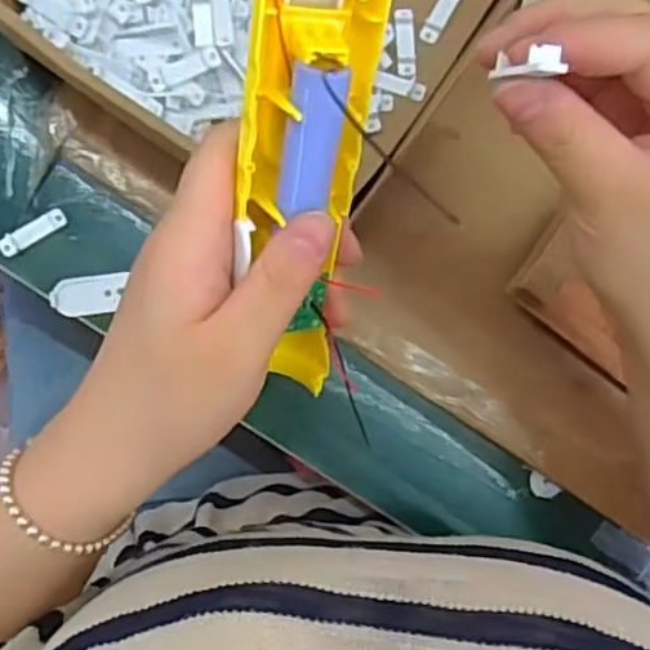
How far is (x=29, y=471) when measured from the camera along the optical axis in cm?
28.9

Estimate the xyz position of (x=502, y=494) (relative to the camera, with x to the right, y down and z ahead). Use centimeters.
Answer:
(10.5, 10.3, 44.3)

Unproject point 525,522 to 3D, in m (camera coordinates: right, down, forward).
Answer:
(0.119, 0.120, 0.441)

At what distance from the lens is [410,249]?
1.450 feet

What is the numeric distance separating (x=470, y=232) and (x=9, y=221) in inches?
9.80

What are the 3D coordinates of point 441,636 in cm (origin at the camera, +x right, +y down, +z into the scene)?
(3.8, 10.2, 23.5)

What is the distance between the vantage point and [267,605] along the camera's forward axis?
242 mm

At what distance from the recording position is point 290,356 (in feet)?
1.09

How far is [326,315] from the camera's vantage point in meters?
0.31

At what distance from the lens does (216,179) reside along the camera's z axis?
26.9cm

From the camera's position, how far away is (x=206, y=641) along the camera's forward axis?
22.9 centimetres

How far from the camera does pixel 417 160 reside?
0.43 meters

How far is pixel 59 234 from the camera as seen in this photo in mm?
424
